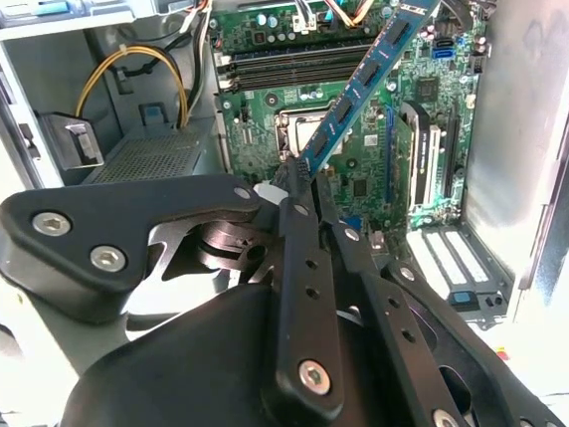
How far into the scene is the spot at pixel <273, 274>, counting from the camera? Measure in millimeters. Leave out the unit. 100
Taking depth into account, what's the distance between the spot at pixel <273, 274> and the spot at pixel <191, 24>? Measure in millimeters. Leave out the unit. 320
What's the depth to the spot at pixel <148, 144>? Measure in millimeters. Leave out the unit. 345
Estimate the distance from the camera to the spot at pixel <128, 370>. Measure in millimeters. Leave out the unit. 62
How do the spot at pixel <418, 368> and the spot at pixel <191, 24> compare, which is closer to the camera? spot at pixel <418, 368>
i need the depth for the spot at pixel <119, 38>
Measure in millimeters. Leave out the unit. 351
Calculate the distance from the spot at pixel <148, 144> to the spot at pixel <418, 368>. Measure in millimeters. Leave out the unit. 318
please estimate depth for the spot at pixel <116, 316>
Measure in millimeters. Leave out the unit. 75
